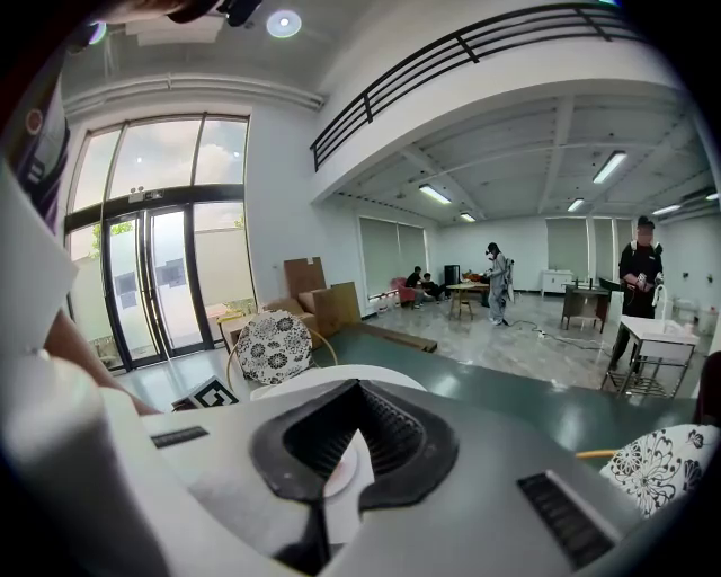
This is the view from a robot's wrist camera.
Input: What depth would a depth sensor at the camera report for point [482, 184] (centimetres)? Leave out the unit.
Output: 271
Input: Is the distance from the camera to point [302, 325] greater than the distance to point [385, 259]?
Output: no
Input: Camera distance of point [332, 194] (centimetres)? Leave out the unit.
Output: 316
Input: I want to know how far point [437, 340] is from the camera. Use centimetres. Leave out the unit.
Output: 244
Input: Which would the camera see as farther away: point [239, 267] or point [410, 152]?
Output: point [239, 267]
